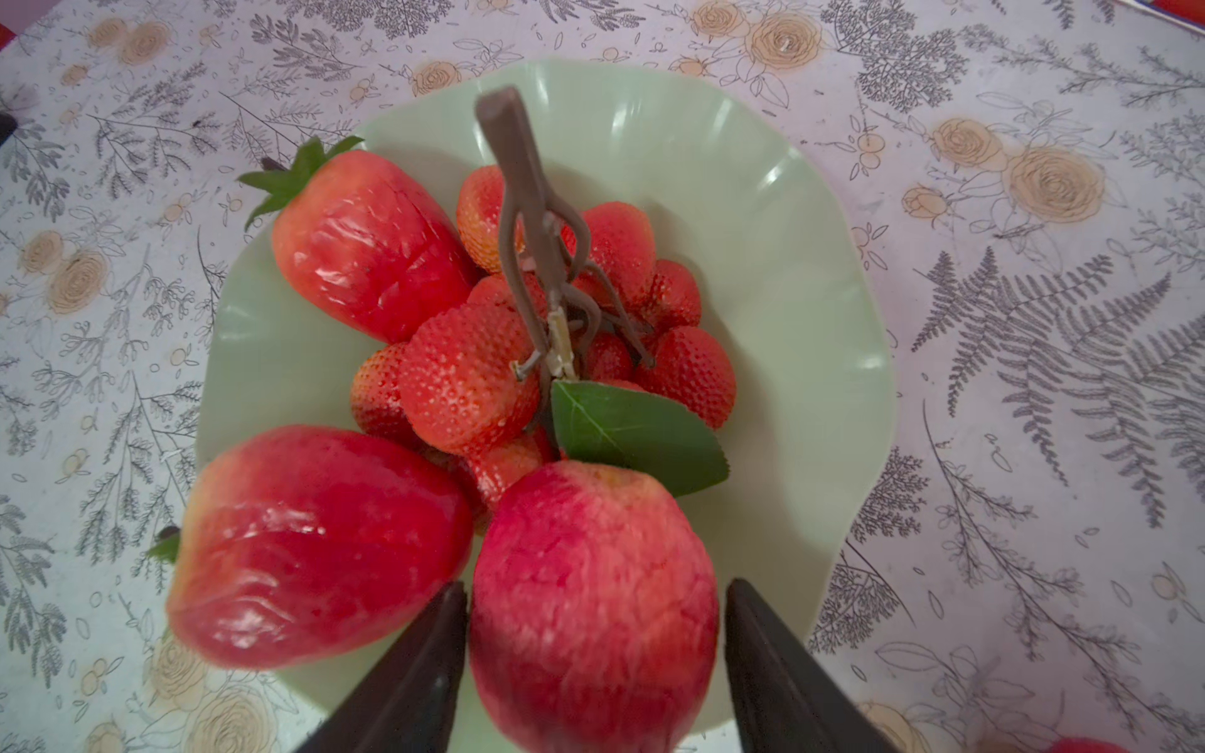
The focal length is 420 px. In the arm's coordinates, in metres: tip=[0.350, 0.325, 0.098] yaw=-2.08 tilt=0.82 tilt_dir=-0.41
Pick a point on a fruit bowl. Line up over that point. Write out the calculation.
Fruit bowl: at (642, 137)
Where the gripper would land: (590, 605)
Gap right in the image: about 0.019 m
Gap up in the image: about 0.154 m
Image right, in the arm's axes = (cos(yaw), sin(yaw)) = (cos(-2.08), sin(-2.08)) = (-0.487, -0.873)
Image up, in the arm's axes = (-sin(yaw), cos(yaw)) = (0.873, -0.487)
Move = gap right * image right + gap up * image up = 0.019 * (-0.487, -0.873) + 0.154 * (0.873, -0.487) = (0.125, -0.092) m
Goal = tip + move = (0.350, 0.325) + (0.125, -0.092) = (0.475, 0.233) m
Distance to move = sqrt(0.125^2 + (-0.092)^2) = 0.155 m
Lined up before the move (within 0.02 m)? 0.155 >= 0.02, so no
